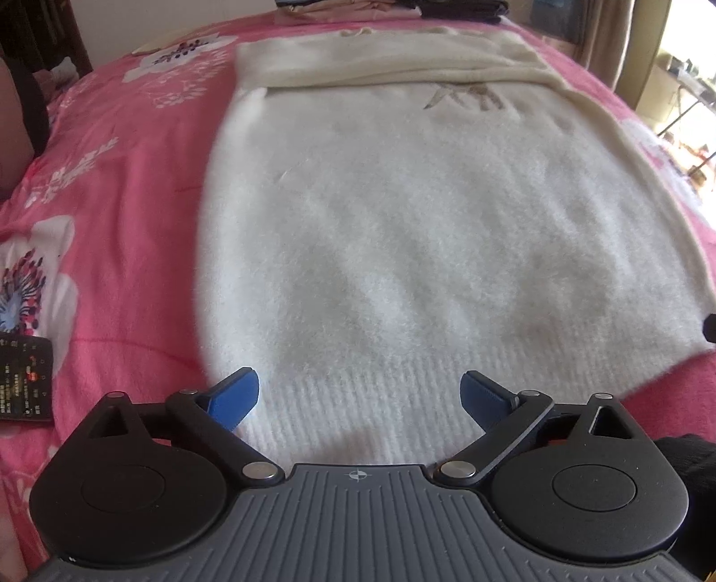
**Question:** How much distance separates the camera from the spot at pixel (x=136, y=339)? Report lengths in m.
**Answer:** 0.177

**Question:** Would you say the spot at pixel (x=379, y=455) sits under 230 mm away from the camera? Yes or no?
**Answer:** Yes

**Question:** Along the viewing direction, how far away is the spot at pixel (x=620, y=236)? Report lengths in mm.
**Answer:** 199

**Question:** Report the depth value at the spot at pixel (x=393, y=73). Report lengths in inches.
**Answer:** 12.2

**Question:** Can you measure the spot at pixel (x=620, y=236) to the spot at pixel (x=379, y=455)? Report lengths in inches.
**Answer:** 9.2

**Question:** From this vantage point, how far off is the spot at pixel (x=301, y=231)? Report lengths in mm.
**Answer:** 208

